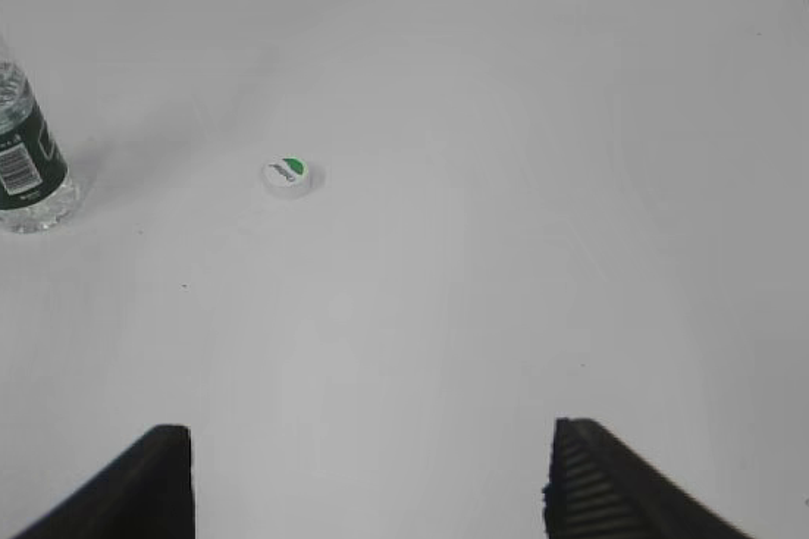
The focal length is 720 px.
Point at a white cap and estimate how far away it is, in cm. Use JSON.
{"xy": [285, 175], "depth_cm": 49.7}
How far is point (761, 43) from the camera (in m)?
0.611
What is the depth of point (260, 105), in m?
0.552
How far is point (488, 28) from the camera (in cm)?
61.9
